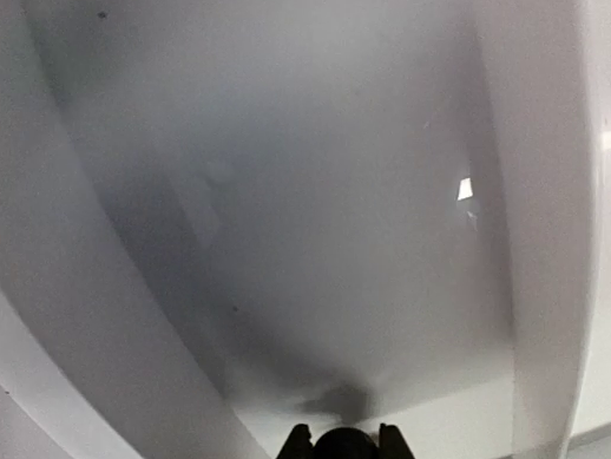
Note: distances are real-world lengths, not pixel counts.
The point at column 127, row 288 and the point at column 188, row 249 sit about 1.6 centimetres from each other.
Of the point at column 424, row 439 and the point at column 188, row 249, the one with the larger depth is the point at column 424, row 439.
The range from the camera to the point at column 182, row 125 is 6.6 centimetres.
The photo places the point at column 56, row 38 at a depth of 5.9 centimetres.
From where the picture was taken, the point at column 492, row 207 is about 6.7 centimetres away.
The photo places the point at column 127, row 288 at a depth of 7.8 centimetres.
